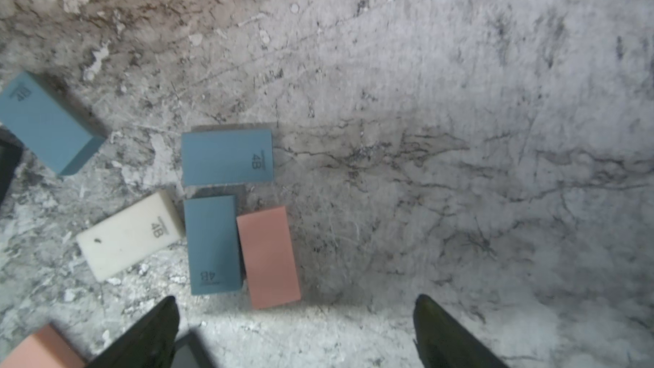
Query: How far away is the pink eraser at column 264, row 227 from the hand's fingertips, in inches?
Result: About 1.6 inches straight-line.
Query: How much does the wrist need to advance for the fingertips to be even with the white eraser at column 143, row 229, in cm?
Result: 3.3 centimeters from the fingertips.
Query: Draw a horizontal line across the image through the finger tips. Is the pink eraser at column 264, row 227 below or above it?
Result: The pink eraser at column 264, row 227 appears above the finger tips in the image.
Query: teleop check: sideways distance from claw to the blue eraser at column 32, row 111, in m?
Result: 0.129 meters to the left, roughly.
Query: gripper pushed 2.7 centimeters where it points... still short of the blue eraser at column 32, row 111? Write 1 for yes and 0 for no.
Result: 1
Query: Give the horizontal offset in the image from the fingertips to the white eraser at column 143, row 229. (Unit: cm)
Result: 7.7 centimeters to the left or so.
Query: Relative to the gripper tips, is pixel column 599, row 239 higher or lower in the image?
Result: In the image, pixel column 599, row 239 appears higher than the gripper tips.
